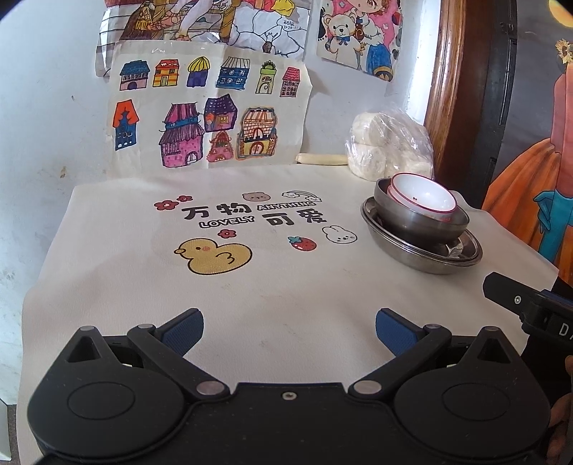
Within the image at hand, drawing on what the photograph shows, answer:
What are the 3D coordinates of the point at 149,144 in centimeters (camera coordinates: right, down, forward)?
(-22.9, -16.8, 37.4)

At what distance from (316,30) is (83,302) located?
57.1 cm

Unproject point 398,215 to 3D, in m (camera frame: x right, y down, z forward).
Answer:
(0.114, -0.033, 0.264)

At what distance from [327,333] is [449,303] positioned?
0.138 m

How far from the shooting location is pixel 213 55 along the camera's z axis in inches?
13.45

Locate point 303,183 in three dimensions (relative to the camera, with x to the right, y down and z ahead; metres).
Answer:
(0.025, -0.109, 0.453)

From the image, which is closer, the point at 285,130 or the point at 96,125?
the point at 96,125

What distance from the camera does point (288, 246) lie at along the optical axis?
0.899ft

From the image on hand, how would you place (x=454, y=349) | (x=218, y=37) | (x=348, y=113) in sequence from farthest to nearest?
(x=348, y=113)
(x=218, y=37)
(x=454, y=349)

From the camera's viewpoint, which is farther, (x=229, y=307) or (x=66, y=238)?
(x=66, y=238)

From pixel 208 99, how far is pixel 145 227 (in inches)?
10.06

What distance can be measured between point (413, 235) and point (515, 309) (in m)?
0.159

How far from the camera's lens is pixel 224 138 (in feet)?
1.438

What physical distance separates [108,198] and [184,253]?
0.187 metres

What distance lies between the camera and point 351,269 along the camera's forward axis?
0.835 ft

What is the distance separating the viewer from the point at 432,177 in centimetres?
47.9

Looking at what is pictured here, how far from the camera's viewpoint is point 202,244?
253mm

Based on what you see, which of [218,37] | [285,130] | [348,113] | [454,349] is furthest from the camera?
[348,113]

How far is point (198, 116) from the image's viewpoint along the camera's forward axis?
394mm

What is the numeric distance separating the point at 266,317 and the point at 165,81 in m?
0.387

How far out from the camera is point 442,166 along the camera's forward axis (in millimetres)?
610

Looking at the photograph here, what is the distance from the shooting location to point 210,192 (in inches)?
14.32

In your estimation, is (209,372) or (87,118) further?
(87,118)
